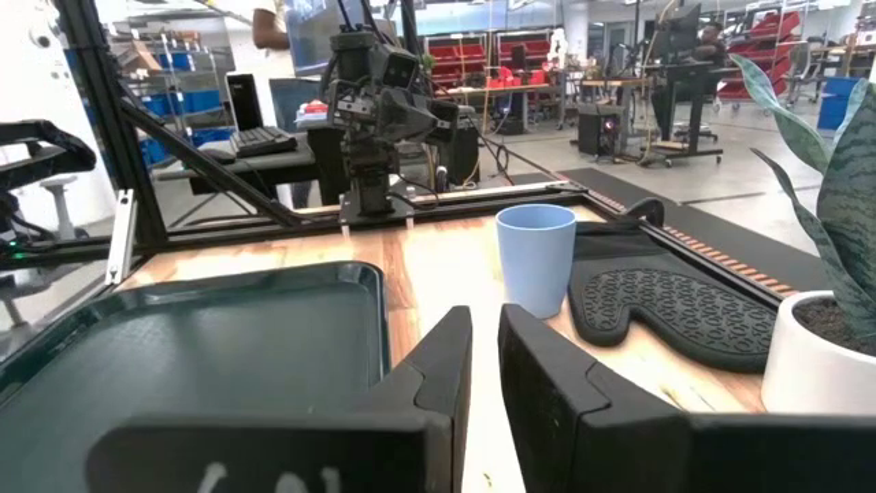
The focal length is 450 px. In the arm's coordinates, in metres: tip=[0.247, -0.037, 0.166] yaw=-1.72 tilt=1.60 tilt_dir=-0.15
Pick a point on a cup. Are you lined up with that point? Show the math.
Cup: at (524, 238)
Spot straight below the gripper: below the picture
Offset right in the picture ≈ 0.058 m
Offset up in the picture ≈ 0.304 m
Picture right, in the arm's axes = (cos(yaw), sin(yaw)) = (cos(-1.72), sin(-1.72)) = (-0.149, -0.989)
Picture up, in the arm's axes = (-sin(yaw), cos(yaw)) = (0.989, -0.149)
Move = offset right * picture right + offset up * picture up = 0.058 * (-0.149, -0.989) + 0.304 * (0.989, -0.149) = (0.292, -0.103) m
Goal = tip + move = (0.247, -0.037) + (0.292, -0.103) = (0.539, -0.140) m
Distance to move = sqrt(0.292^2 + (-0.103)^2) = 0.310 m
Lined up (within 0.02 m)? 0.310 >= 0.02, so no
